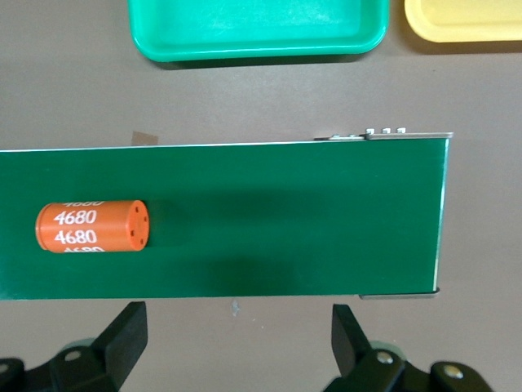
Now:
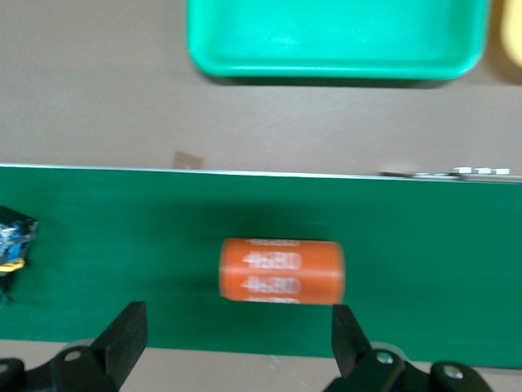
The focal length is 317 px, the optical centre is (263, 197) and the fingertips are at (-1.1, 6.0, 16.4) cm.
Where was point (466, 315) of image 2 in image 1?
[383, 254]
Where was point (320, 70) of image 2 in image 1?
[250, 51]
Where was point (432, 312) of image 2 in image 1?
[355, 253]
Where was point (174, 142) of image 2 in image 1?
[131, 123]
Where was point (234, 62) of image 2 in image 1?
[176, 48]
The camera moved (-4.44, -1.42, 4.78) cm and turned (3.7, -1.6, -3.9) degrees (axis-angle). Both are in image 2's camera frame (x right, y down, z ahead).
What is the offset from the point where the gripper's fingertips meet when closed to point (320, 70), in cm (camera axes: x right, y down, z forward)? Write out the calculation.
In image 1: (250, 51)
Lens distortion: small
Without the rotation = (250, 51) rotated by (-3.7, 1.6, 3.9) degrees = (268, 75)
Shift in x = 268 − 320 = -52 px
Pixels from centre = 268 − 263 = 5 px
Depth = (focal length × move right − pixels from centre × move ahead) ÷ shift = (317 × (-4.44) − 5 × 4.78) ÷ (-52) = (-1407.48 − 23.9) ÷ (-52) = -1431.38 ÷ (-52) = 27.5 cm
Right of the camera = (x − centre x) × depth ÷ focal length = (320 − 263) × 27.5 ÷ 317 = 4.9 cm
Down from the camera = (y − centre y) × depth ÷ focal length = (70 − 197) × 27.5 ÷ 317 = -11.0 cm
From the fingertips = (right, down, depth) − fingertips = (4.9, -11.0, 27.5) − (-1.1, 6.0, 16.4) = (6.0, -17.0, 11.1) cm
Between the fingers? no
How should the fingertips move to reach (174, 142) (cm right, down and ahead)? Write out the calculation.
In image 1: (131, 123)
Lens distortion: small
Without the rotation = (131, 123) rotated by (-3.7, 1.6, 3.9) degrees = (147, 137)
Shift in x = 147 − 174 = -27 px
Pixels from centre = 147 − 263 = -116 px
Depth = (focal length × move right − pixels from centre × move ahead) ÷ shift = (317 × (-4.44) − (-116) × 4.78) ÷ (-27) = (-1407.48 − (-554.48)) ÷ (-27) = -853 ÷ (-27) = 31.6 cm
Right of the camera = (x − centre x) × depth ÷ focal length = (174 − 263) × 31.6 ÷ 317 = -8.9 cm
Down from the camera = (y − centre y) × depth ÷ focal length = (142 − 197) × 31.6 ÷ 317 = -5.5 cm
From the fingertips = (right, down, depth) − fingertips = (-8.9, -5.5, 31.6) − (-1.1, 6.0, 16.4) = (-7.8, -11.5, 15.2) cm
Between the fingers? no
